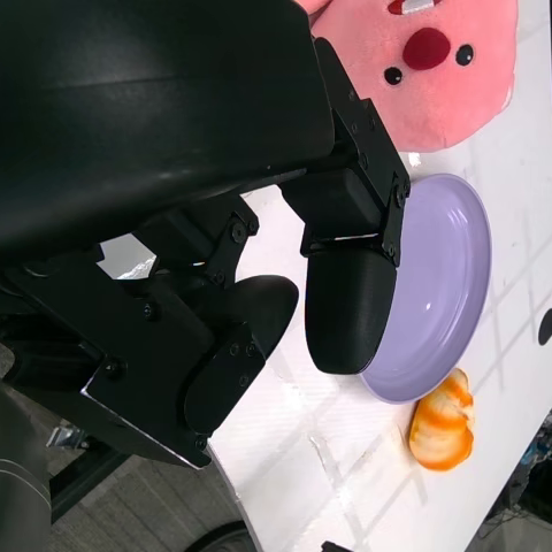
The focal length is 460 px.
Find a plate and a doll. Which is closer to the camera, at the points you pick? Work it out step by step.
Plate: at (445, 289), depth: about 45.5 cm
Doll: at (428, 63), depth: about 23.8 cm
Comparison: 23.8 < 45.5
Answer: doll
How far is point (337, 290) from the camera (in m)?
0.119
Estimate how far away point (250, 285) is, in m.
0.129
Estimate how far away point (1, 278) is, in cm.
6.7
